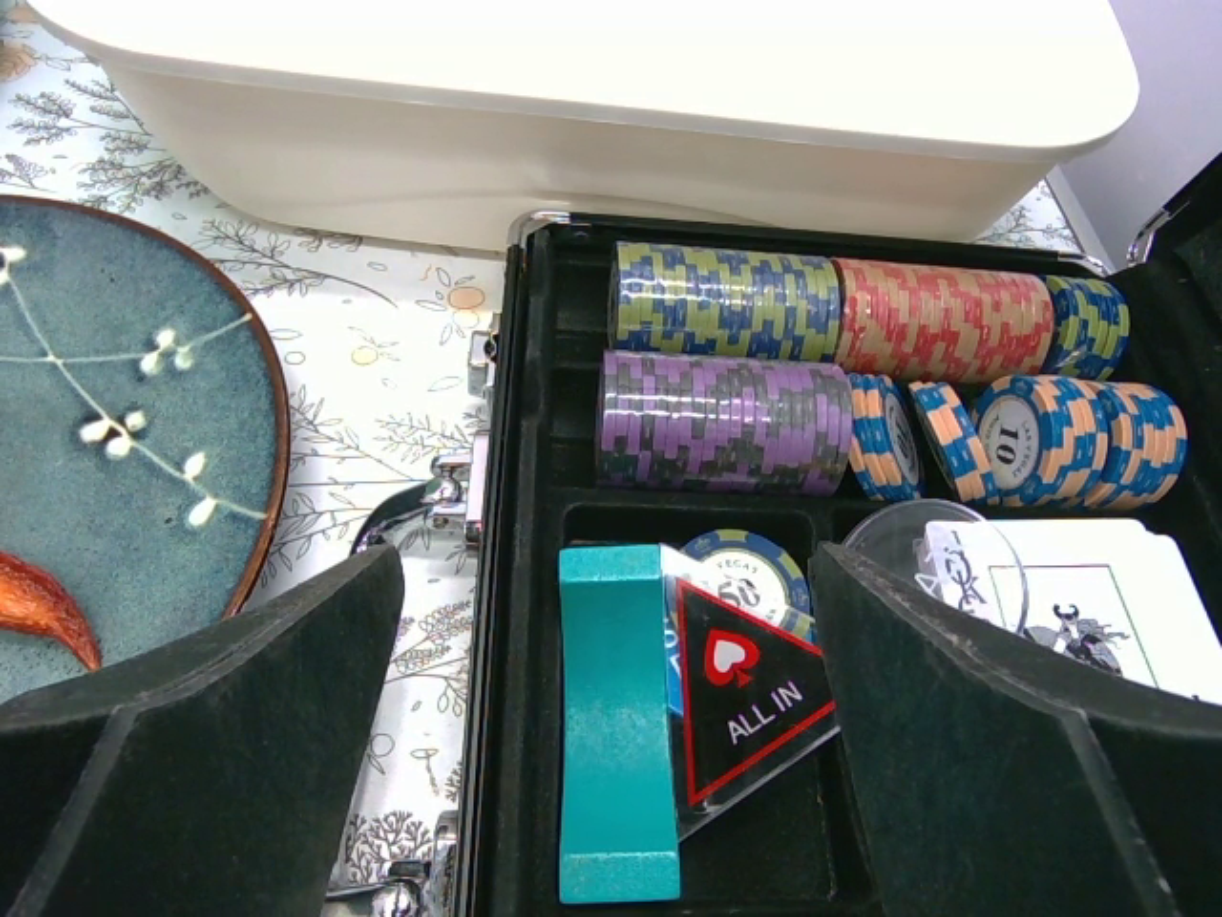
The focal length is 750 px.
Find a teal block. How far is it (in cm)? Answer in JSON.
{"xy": [617, 807], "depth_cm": 16.1}
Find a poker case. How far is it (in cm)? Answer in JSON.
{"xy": [791, 851], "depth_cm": 17.7}
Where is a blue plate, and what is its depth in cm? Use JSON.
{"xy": [149, 520], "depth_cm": 19.8}
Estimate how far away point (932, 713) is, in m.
0.092
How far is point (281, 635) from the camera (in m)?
0.097
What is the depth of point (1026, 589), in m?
0.195
